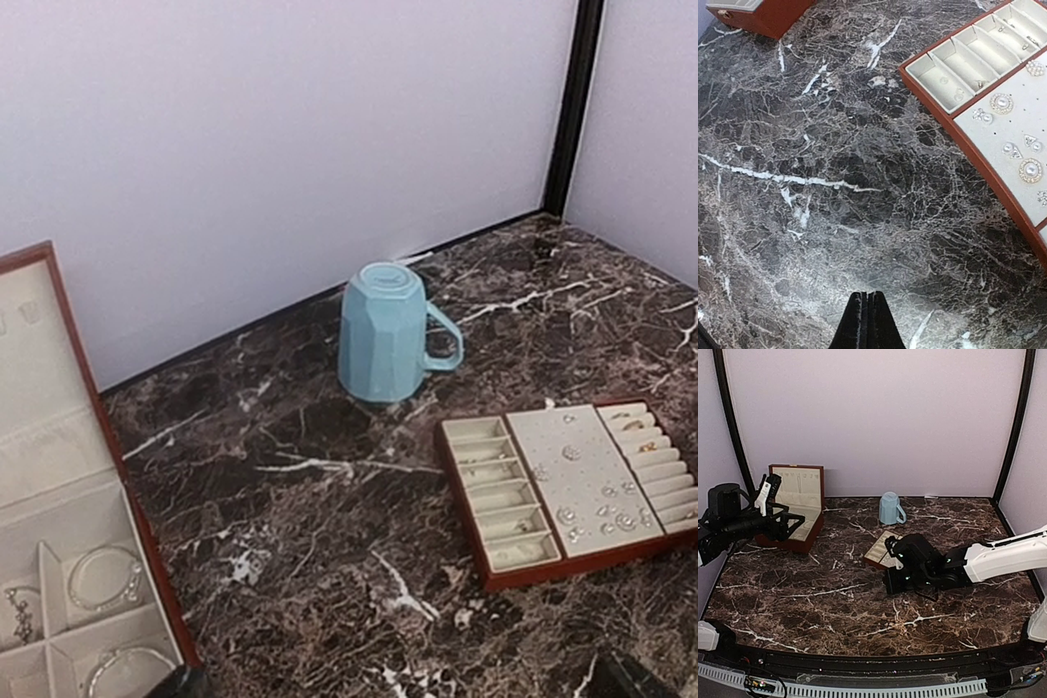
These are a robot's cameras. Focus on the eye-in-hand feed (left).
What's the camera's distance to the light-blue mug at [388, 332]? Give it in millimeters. 470 mm
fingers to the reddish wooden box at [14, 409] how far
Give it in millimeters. 341 mm
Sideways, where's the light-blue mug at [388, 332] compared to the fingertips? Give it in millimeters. 9 mm to the left
